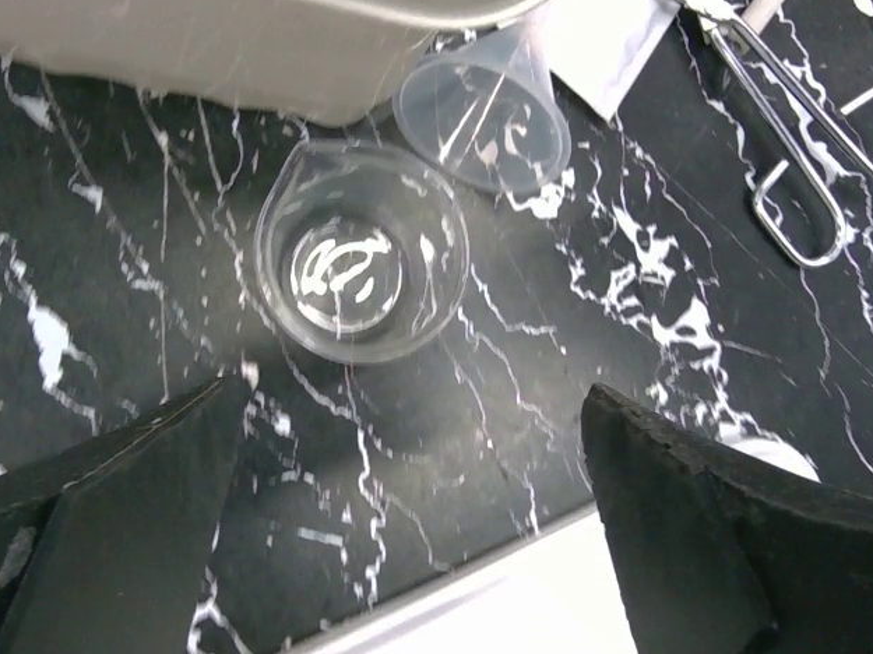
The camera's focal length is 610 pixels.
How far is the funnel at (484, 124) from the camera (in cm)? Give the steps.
Real size ≈ 5.6 cm
Edges: (455, 52), (511, 192)
Apparent size = √((511 − 455)² + (192 − 52)²) = 151 px
Distance from the camera = focal length × real size ÷ apparent size = 610 × 5.6 ÷ 151 = 22.6 cm
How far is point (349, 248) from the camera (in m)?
0.227
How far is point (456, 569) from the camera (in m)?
0.235
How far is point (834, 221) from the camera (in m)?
0.269
